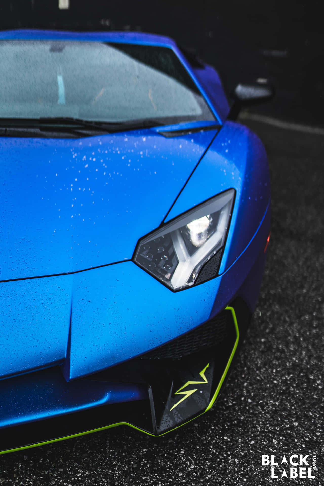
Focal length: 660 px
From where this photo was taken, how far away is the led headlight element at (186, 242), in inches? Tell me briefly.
The distance from the camera to the led headlight element at (186, 242) is 82 inches.
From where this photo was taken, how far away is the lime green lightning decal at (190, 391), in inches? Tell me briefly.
The distance from the camera to the lime green lightning decal at (190, 391) is 77 inches.
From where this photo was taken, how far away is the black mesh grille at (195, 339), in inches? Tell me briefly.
The distance from the camera to the black mesh grille at (195, 339) is 77 inches.
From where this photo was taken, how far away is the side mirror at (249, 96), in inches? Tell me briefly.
The distance from the camera to the side mirror at (249, 96) is 124 inches.
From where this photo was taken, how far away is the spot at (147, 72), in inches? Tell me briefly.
The distance from the camera to the spot at (147, 72) is 116 inches.
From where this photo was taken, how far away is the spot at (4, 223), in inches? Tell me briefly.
The distance from the camera to the spot at (4, 223) is 81 inches.
